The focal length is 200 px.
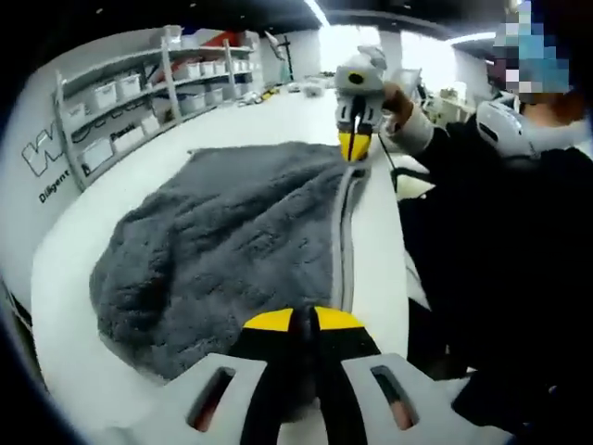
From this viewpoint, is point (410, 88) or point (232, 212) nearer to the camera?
point (232, 212)

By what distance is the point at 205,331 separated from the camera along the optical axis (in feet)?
0.376

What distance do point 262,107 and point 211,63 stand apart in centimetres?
273.4

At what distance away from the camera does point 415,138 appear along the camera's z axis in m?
0.296

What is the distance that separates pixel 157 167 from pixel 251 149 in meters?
0.312

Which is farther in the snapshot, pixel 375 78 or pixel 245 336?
pixel 375 78

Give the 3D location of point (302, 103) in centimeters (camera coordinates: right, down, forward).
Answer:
(1.3, -59.8, 86.5)

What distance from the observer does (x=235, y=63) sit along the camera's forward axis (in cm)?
276.6

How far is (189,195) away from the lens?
227 millimetres

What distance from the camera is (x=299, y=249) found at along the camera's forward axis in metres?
0.166

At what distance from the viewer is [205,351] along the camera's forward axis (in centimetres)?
10.3

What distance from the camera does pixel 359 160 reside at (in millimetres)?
271

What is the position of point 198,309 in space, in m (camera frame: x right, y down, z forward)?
(-0.078, 0.067, 0.127)

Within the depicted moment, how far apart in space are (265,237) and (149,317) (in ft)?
0.427

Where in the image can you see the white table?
[65, 306]

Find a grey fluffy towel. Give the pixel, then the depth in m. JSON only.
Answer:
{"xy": [222, 232], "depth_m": 0.178}

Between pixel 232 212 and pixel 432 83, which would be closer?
pixel 232 212

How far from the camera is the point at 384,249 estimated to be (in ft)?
0.532

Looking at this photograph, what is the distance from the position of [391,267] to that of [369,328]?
2.25 inches
